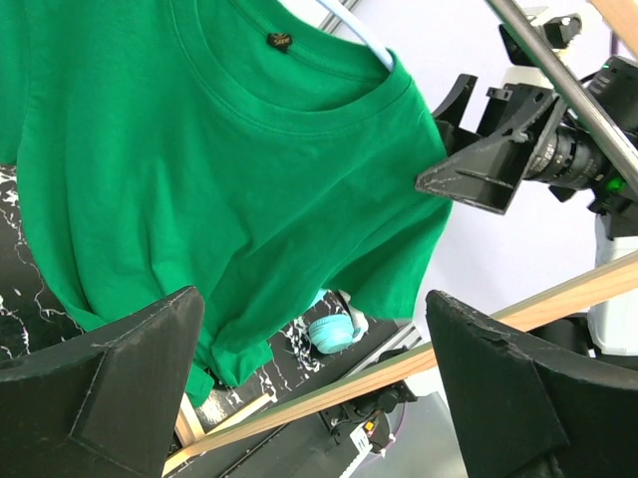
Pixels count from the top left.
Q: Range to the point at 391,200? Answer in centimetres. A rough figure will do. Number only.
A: 33
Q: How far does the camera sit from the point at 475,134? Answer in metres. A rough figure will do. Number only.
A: 0.38
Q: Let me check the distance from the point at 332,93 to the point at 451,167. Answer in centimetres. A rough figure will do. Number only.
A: 11
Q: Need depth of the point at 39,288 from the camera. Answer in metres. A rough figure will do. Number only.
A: 0.49
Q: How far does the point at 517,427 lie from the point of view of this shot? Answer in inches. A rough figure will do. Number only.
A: 3
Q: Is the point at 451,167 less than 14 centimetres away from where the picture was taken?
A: No
